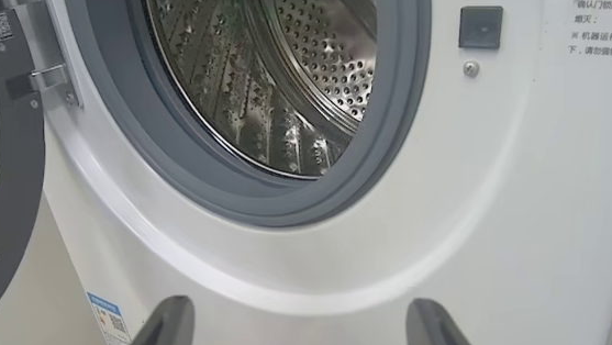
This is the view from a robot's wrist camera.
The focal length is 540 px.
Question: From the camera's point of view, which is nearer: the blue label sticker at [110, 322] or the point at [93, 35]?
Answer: point at [93, 35]

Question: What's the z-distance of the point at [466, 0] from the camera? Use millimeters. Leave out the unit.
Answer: 315

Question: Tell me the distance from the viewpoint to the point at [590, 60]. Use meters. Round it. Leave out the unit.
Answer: 0.27

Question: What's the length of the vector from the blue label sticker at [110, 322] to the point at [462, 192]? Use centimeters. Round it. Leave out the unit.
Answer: 53

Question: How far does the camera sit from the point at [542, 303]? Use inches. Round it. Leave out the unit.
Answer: 13

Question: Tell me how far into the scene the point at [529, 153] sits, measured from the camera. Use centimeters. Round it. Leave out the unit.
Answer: 31

